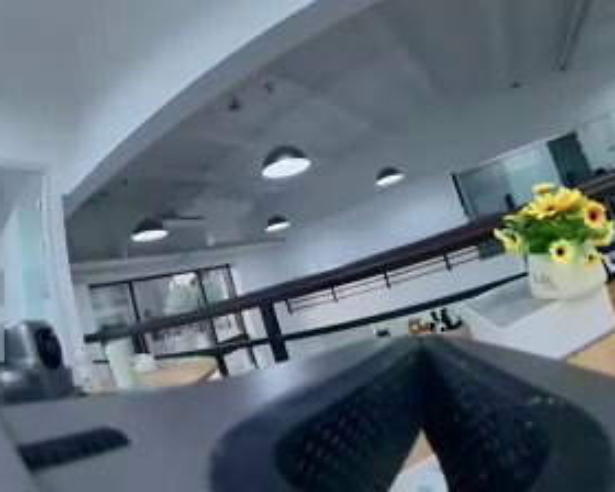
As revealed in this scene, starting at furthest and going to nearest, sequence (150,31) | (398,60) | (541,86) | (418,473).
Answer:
(541,86)
(398,60)
(150,31)
(418,473)

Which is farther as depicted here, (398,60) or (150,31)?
(398,60)

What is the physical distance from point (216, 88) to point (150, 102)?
1.665ft

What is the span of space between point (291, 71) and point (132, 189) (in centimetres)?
377.2

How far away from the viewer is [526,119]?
4811mm

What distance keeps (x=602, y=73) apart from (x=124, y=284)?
9963 mm

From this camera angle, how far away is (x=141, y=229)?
16.807ft

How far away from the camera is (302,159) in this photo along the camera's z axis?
346.1 centimetres

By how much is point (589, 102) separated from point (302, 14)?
5.854 m

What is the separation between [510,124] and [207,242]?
592.2cm

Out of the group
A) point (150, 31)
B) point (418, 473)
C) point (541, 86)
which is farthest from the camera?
point (541, 86)

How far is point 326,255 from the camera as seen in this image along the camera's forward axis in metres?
7.019

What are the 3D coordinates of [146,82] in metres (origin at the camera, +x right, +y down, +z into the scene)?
(-1.135, -1.016, 2.082)

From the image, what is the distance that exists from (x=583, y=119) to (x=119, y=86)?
6592mm

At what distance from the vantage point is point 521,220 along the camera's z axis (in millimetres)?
441

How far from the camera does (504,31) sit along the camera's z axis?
3.518 m

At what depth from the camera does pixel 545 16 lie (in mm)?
3119

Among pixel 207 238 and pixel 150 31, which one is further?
pixel 207 238

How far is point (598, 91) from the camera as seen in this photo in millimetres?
3916

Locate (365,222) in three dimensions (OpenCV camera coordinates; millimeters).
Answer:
(1129, -439, 6537)

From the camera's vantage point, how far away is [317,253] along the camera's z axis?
7142mm

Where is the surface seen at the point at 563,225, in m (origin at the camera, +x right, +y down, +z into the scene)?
(0.351, -0.015, 0.372)

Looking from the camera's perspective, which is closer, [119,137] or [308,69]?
[119,137]
